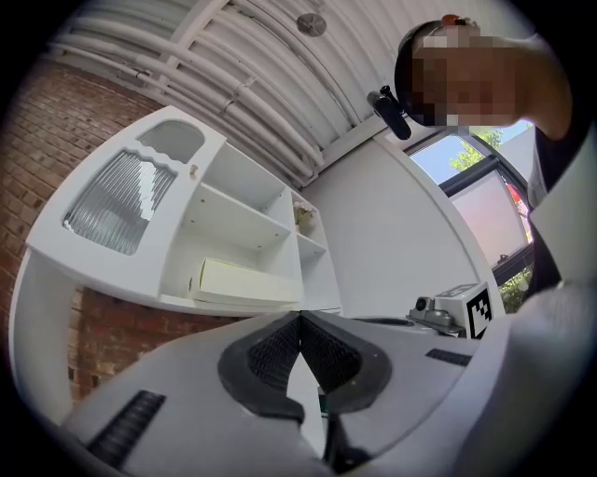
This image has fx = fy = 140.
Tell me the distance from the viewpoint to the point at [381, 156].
around 115.1 cm
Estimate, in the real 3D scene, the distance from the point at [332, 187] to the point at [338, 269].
around 86.5 cm
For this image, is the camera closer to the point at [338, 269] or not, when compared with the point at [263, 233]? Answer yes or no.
no
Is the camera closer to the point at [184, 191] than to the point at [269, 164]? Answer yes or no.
yes
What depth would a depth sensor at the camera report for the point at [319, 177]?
around 163.0 cm
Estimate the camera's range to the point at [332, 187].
around 142.9 cm
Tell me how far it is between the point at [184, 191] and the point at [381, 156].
around 154.7 cm
